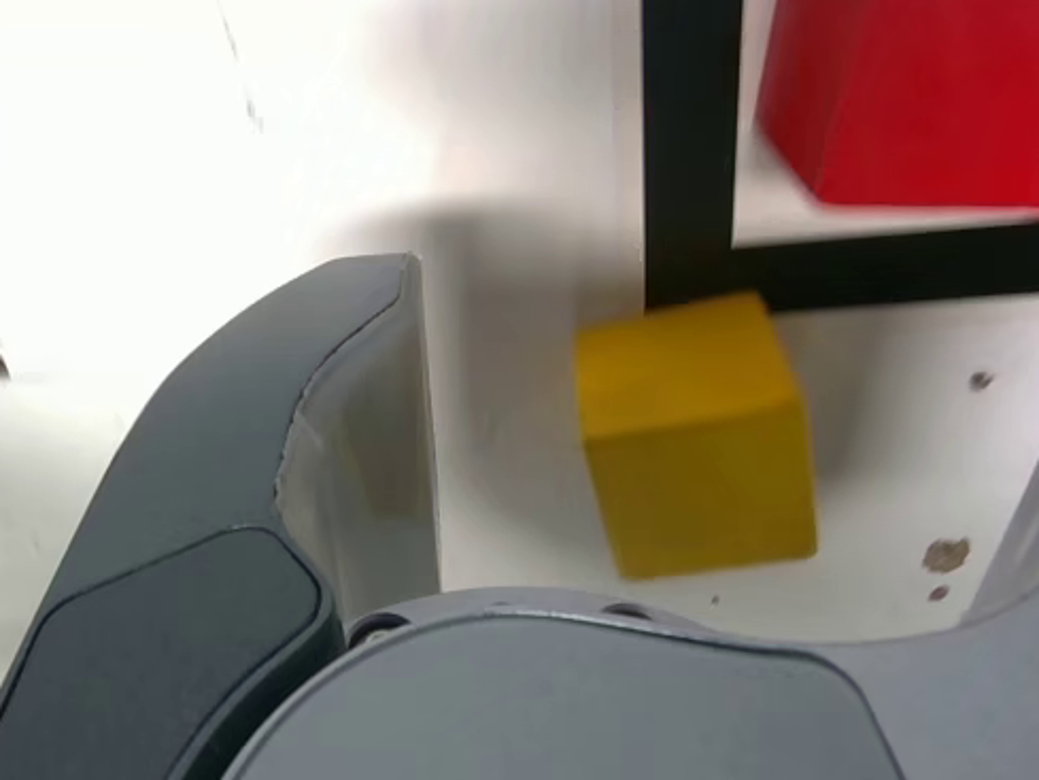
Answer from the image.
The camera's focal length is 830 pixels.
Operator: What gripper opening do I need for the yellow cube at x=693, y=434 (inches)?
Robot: 1.6 inches
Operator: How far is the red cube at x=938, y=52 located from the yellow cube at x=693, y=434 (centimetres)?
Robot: 7.3 centimetres
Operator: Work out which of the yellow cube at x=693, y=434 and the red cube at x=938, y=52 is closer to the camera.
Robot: the red cube
